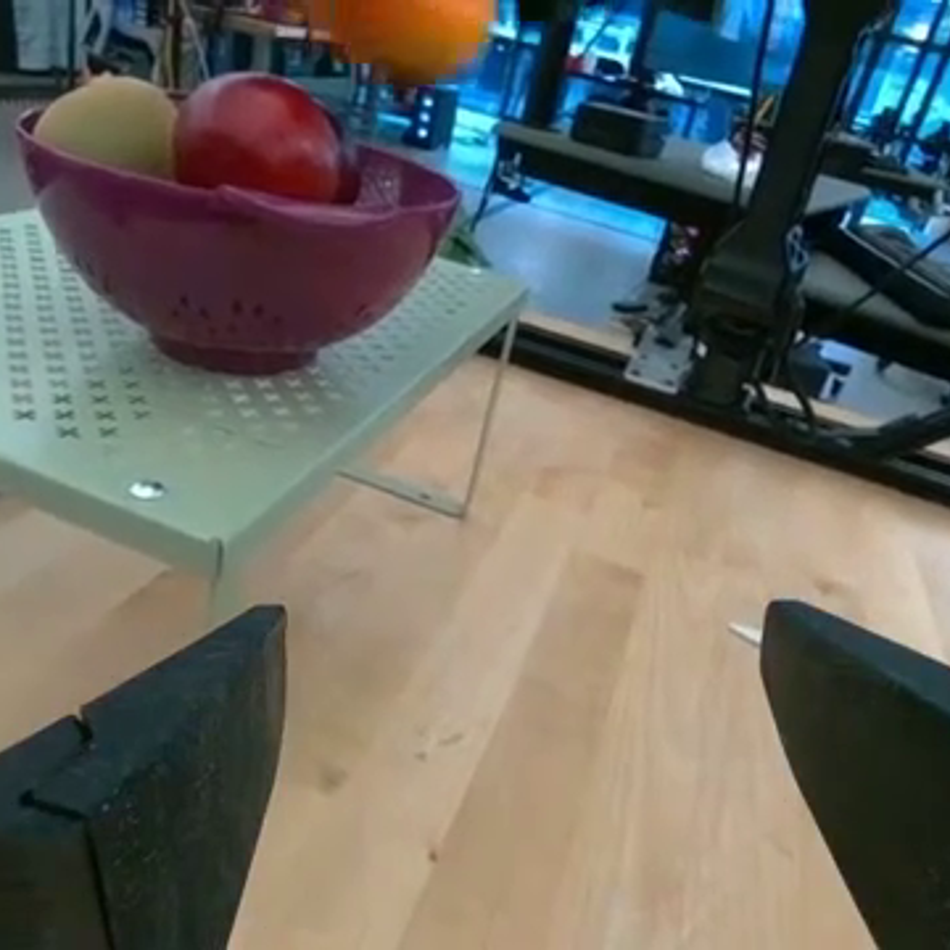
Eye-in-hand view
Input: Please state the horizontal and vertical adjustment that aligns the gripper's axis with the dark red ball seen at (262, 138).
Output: 6.1 cm to the left and 6.5 cm up.
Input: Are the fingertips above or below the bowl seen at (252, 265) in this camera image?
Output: Below.
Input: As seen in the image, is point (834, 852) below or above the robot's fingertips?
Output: Below.
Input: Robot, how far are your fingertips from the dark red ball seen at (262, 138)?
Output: 18.4 cm.
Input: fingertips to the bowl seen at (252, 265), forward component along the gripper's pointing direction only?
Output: 15.3 cm.
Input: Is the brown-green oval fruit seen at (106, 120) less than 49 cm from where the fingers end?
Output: Yes.
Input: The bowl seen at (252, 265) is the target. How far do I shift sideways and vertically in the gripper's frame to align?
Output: 6.5 cm to the left and 3.1 cm up.
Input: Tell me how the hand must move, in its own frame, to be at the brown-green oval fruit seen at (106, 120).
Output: 11.5 cm to the left, 7.2 cm up and 19.0 cm forward.
